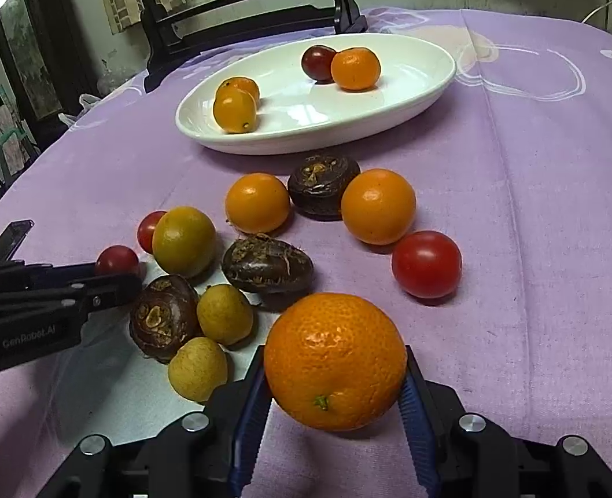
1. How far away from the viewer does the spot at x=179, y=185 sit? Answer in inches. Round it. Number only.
10
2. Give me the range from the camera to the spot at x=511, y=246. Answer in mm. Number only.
156
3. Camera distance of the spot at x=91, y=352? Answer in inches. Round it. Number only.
7
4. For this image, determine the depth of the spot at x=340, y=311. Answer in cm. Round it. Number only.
10
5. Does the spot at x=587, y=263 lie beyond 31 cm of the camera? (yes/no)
No
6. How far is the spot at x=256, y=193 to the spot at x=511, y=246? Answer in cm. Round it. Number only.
14
